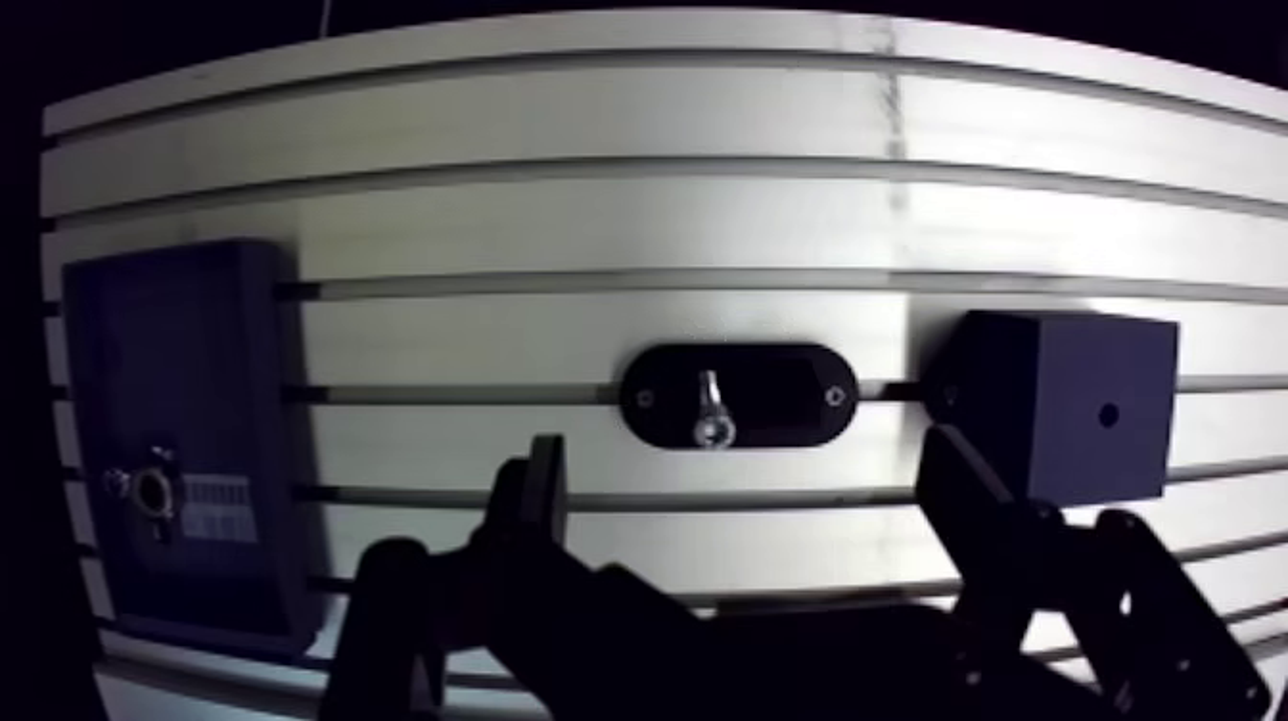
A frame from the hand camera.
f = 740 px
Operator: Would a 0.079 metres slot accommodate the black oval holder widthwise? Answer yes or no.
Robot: yes
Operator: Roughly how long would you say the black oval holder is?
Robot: around 0.106 metres
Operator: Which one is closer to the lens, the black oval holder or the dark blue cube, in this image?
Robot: the dark blue cube
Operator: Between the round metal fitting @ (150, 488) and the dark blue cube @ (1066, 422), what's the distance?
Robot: around 0.439 metres
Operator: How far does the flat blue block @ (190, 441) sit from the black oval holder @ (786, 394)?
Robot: around 0.296 metres
